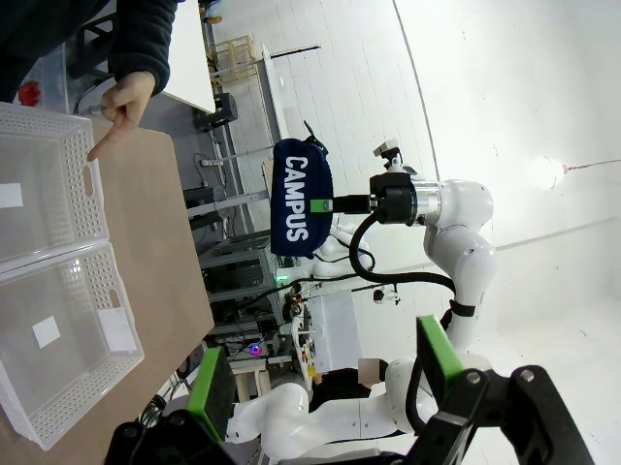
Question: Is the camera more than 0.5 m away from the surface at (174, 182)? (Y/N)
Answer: Y

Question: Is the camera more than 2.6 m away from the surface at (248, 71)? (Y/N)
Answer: Y

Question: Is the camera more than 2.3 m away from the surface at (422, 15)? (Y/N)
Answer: Y

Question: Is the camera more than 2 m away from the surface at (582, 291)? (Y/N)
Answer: Y

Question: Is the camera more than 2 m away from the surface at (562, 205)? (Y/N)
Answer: Y

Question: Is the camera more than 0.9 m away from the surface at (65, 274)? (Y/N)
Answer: N

